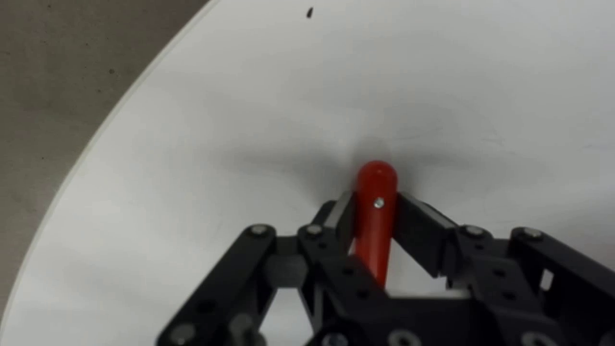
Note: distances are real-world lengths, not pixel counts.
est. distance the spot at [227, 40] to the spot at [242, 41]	6 mm
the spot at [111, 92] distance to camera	867 mm
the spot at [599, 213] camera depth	168 mm
